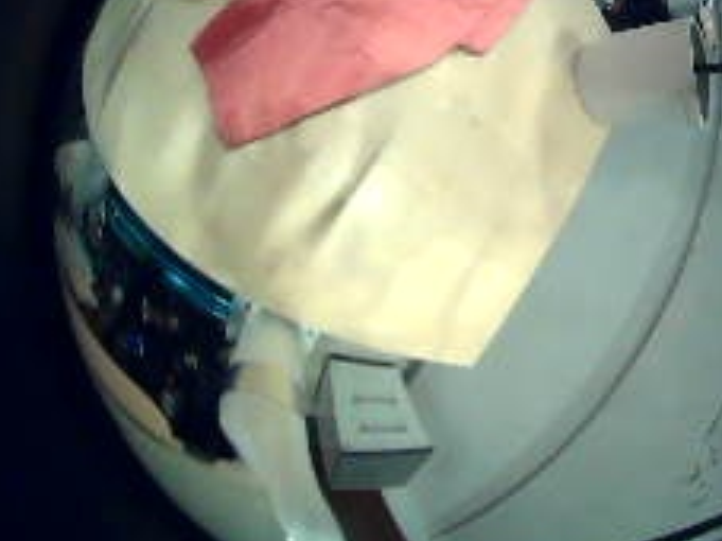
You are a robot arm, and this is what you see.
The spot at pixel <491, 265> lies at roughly 34 centimeters from the camera.
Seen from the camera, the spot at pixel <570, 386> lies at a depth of 55 centimeters.
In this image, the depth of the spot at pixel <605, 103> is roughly 16 centimeters.
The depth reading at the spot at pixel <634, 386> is 36 centimeters.
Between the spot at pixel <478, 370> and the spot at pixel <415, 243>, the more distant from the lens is the spot at pixel <478, 370>.
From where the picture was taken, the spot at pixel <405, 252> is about 32 centimeters away.
